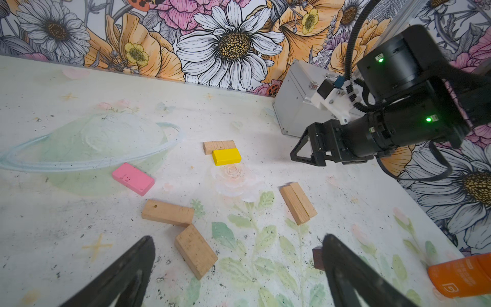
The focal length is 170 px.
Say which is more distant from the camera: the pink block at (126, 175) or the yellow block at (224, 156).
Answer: The yellow block.
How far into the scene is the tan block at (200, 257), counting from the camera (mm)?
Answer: Approximately 233 millimetres.
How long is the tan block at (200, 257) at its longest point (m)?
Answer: Approximately 0.059 metres.
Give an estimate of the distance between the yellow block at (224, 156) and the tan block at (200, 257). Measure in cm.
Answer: Approximately 19.5 centimetres.
